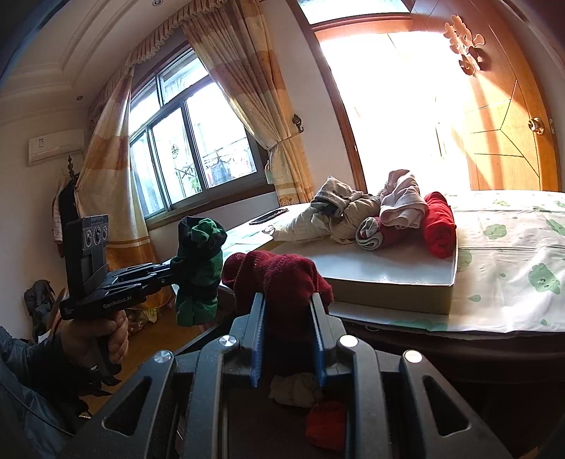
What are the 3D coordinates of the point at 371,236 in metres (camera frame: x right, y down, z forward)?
(0.121, -0.010, 0.285)

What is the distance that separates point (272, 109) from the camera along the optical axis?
113.6 centimetres

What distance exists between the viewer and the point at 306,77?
1.06 m

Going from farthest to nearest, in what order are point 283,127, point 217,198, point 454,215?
point 217,198 → point 283,127 → point 454,215

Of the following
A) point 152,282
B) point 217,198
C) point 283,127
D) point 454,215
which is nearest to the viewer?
point 152,282

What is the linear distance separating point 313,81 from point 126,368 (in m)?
2.32

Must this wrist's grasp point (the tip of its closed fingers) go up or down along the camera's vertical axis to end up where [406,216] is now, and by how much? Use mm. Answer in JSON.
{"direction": "up", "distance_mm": 71}

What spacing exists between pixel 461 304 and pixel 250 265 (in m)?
0.18

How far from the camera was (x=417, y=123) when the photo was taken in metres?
1.98

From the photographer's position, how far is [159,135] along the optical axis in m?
1.68

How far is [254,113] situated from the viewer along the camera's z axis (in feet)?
3.75

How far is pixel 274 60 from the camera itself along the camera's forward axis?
3.380 feet

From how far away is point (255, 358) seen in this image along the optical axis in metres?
0.07

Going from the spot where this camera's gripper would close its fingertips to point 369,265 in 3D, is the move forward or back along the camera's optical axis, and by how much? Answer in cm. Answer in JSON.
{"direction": "forward", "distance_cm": 13.6}

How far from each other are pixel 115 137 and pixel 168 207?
3.025 ft

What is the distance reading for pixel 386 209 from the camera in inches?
10.89

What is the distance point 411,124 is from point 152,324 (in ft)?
11.72

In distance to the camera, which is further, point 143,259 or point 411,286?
point 143,259

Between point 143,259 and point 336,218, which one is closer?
point 336,218

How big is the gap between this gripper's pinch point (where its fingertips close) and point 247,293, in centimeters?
2.5

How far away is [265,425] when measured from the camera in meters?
0.22

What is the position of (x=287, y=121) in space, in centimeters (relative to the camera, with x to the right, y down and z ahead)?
(2.0, -73.4, 116.4)

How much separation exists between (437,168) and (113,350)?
304.2 cm

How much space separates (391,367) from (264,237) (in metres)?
0.47

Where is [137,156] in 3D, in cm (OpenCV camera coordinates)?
(-161.9, -95.2, 185.0)

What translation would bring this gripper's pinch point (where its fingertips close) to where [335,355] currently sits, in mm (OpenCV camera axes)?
(18, 6, -57)

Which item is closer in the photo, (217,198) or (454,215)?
(454,215)
